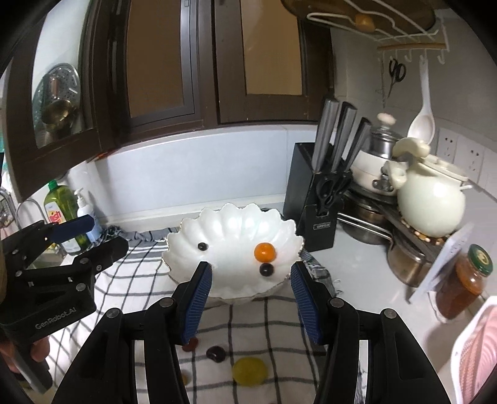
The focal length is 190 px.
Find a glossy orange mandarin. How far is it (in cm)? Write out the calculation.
Location: (264, 253)
Endpoints: (254, 252), (275, 252)
Size in pixels = 275 - 254 = 21 px
Actual size: about 4.5 cm
Depth = focal length * actual size / size in pixels = 190 * 4.5 / 21 = 40.7 cm
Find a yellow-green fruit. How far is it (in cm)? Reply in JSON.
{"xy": [249, 370], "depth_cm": 18.5}
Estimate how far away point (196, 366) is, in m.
0.215
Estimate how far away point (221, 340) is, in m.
0.259
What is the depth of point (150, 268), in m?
0.396
